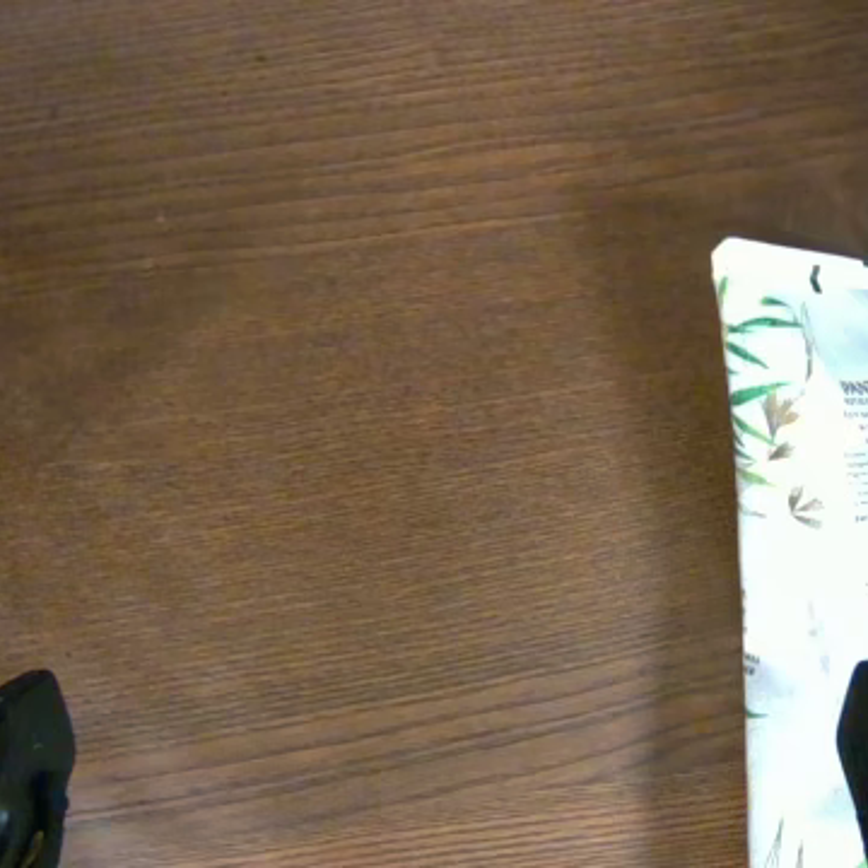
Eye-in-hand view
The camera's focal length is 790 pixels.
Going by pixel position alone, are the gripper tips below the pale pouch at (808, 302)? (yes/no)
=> yes
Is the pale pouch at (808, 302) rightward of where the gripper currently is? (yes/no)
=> yes
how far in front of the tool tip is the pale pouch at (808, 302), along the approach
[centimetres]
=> 12.7 centimetres
